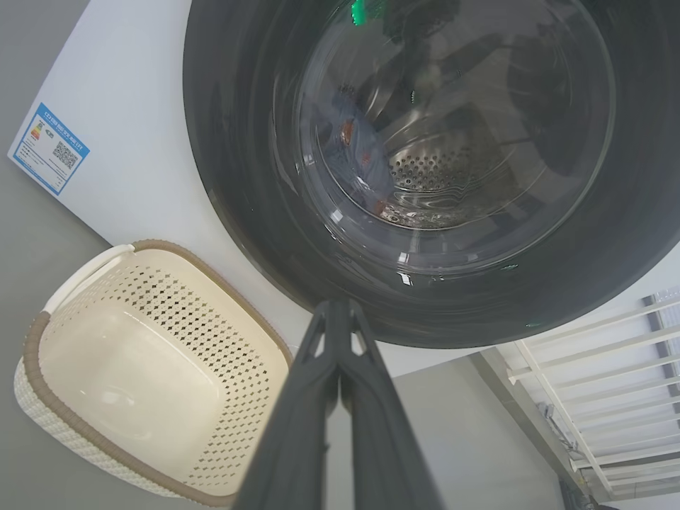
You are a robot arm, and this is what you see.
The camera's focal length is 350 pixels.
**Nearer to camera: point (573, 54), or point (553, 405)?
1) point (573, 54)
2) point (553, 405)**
1

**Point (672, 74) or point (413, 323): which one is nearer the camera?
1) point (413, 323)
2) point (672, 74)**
2

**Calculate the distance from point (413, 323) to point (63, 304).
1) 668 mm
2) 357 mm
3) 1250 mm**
2

